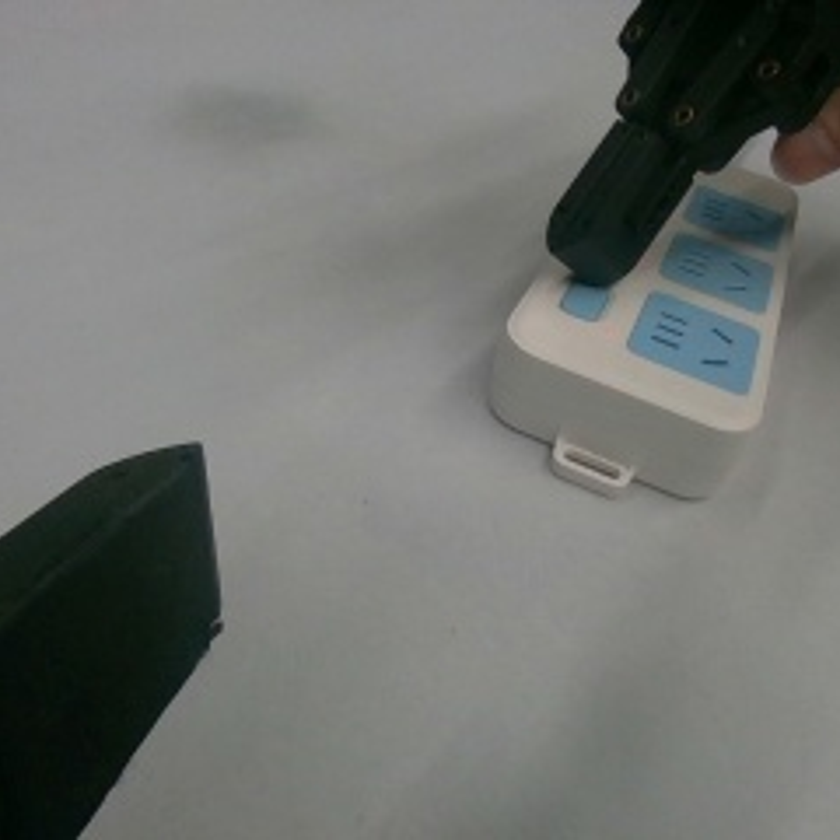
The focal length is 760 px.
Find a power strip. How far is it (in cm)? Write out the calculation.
Pixel: (635, 358)
Edge pixels: (520, 307), (772, 349)
Size in pixels = sqrt((772 - 520)^2 + (349 - 307)^2) = 255 px
Physical size: about 7.3 cm
Depth = focal length * physical size / size in pixels = 760 * 7.3 / 255 = 21.8 cm
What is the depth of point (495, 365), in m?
0.209
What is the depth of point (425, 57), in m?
0.401
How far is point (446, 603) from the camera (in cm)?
17.2
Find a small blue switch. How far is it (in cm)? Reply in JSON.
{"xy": [586, 299], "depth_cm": 21.6}
